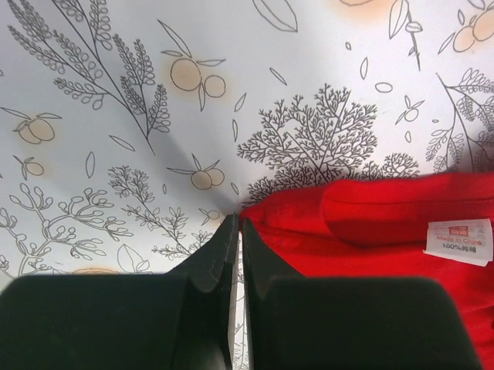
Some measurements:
The correct sideways move for the gripper to line up with the red t-shirt located at (386, 223) is to the right.
Best lateral move for the gripper to clear the white label: left.
